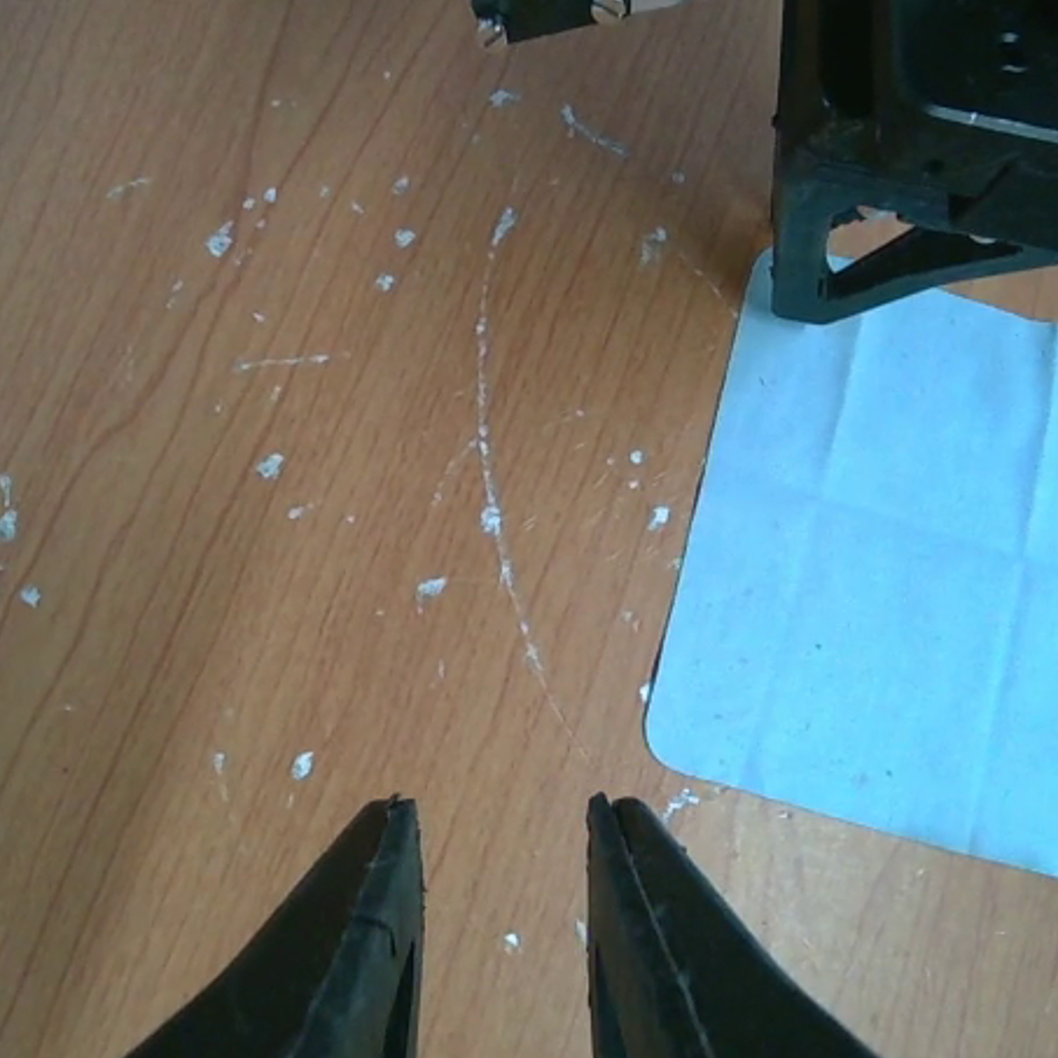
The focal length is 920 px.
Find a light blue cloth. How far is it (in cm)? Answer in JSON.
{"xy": [944, 634], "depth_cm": 22.1}
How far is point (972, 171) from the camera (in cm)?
12.5
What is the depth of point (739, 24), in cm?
23.9
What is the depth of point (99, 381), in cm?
20.9
